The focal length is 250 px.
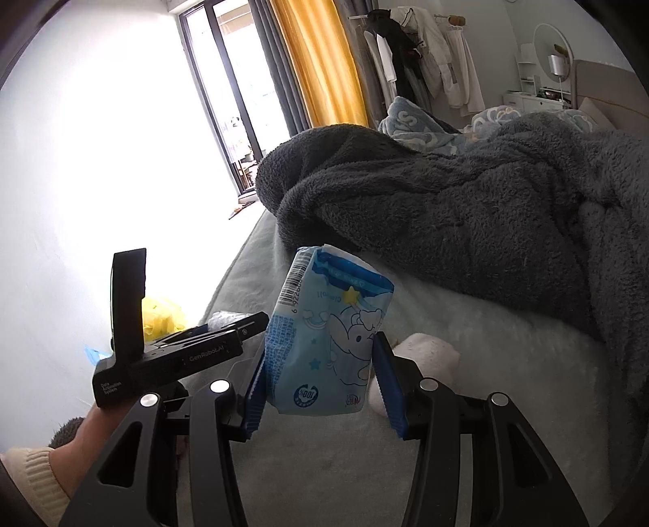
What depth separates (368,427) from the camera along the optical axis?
159mm

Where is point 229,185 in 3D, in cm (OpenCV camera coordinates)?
(-91.2, -84.2, 217.7)

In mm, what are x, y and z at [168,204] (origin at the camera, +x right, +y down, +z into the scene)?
(-1007, -441, 1339)

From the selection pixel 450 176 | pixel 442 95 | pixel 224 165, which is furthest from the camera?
pixel 224 165

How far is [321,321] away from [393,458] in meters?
0.126

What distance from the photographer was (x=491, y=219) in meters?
0.220

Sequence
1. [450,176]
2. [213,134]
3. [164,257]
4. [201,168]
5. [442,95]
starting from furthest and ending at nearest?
1. [213,134]
2. [201,168]
3. [442,95]
4. [164,257]
5. [450,176]

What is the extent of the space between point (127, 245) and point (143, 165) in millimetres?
524

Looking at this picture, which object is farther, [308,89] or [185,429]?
[308,89]

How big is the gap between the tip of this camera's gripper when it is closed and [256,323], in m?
0.110

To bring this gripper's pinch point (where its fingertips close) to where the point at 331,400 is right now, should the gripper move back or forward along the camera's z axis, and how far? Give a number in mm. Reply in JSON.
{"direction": "back", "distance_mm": 30}

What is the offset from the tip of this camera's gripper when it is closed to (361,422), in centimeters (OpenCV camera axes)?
(2.7, 7.7, 3.5)

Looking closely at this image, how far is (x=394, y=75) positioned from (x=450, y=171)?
1493 millimetres

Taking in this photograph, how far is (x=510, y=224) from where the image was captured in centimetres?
20.1

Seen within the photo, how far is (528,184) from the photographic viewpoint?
20.2 cm

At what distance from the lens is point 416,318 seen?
24.0cm

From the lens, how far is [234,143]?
213.2cm

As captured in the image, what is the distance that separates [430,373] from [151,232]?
1.516 m

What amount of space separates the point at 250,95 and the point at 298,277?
245.8 centimetres

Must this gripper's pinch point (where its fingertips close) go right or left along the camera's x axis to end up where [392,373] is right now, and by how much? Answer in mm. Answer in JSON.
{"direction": "right", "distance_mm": 24}

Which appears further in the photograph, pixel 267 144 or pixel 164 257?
pixel 267 144

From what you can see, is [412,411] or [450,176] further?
[450,176]

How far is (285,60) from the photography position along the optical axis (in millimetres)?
1318

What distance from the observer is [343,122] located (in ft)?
5.503

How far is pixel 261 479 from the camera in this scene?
13.3 cm

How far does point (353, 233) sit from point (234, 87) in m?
2.333

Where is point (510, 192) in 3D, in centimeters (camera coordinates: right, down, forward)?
(20.8, -9.1, 21.1)
